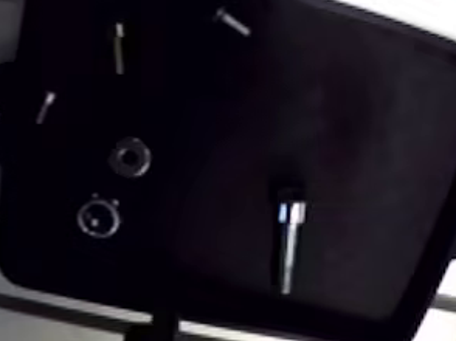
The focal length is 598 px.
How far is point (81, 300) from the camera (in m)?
0.263
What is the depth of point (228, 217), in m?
0.259
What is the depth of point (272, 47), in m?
0.224
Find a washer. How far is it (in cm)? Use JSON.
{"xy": [132, 154], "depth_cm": 24.3}
